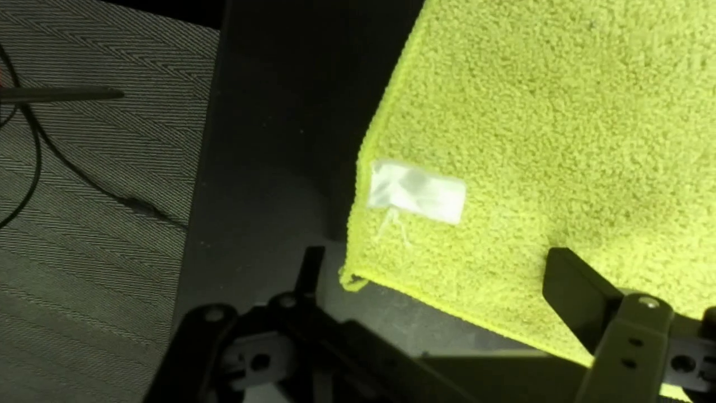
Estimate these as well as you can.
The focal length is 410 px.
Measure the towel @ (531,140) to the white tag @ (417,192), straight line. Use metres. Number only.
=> 0.047
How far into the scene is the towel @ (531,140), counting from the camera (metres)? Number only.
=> 0.153
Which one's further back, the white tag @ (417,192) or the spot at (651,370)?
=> white tag @ (417,192)
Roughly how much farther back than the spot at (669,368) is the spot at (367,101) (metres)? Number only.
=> 0.044
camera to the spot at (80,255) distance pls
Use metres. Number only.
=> 1.136
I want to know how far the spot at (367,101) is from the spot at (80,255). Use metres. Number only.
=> 1.261
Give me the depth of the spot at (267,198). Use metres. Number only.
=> 0.176
